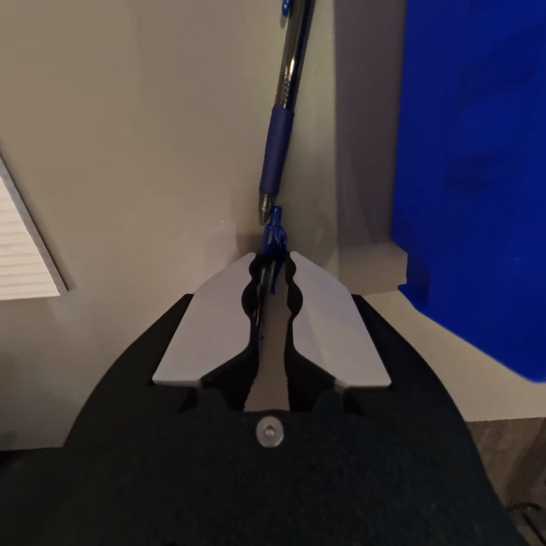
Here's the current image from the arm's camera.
Q: Depth to the spot at pixel 267,384, please. No need to be exact. Spell it out.
A: nineteen centimetres
Q: Which sits in front relative to the camera, the spot at pixel 528,398 or the spot at pixel 379,140?
A: the spot at pixel 379,140
Q: quick check: the spot at pixel 233,132 or the spot at pixel 529,480 closer to cam?
A: the spot at pixel 233,132
Q: At what distance from the camera does the spot at pixel 378,117 appear? No need to be exact. Spell it out.
A: twelve centimetres
Q: does the spot at pixel 393,214 sit further than 10 centimetres away from the lens
A: yes
Q: Measure the spot at pixel 528,398 to the spot at pixel 393,214, straight line. No need to be exact. Spell it out.
A: twenty-one centimetres
